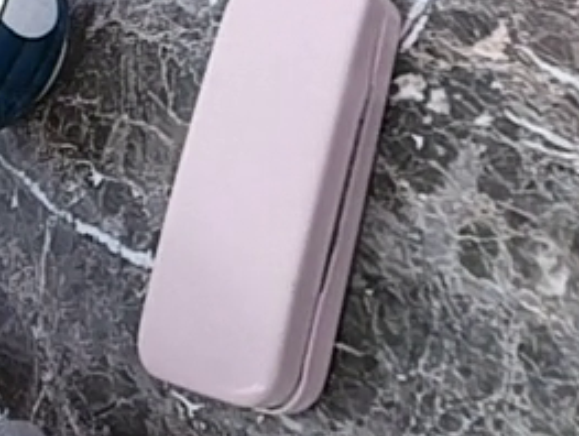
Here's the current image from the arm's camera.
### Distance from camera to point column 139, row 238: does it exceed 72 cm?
no

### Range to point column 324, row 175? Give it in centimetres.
Looks like 25.1 cm.

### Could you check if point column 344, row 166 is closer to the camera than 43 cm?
yes

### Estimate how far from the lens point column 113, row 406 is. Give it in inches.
It's about 12.7 in away.

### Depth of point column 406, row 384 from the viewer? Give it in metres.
Approximately 0.245 m.

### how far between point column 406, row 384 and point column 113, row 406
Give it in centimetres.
About 14.2 cm.

